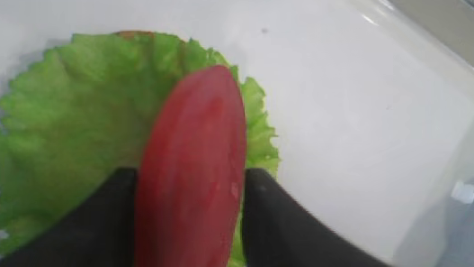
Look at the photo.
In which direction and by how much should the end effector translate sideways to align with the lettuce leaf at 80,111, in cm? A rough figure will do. Left: 4 cm.
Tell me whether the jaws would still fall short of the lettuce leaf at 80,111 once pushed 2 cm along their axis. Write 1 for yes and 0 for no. 1
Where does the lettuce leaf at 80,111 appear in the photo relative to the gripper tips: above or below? Above.
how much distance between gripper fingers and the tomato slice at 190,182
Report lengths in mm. Approximately 16 mm.
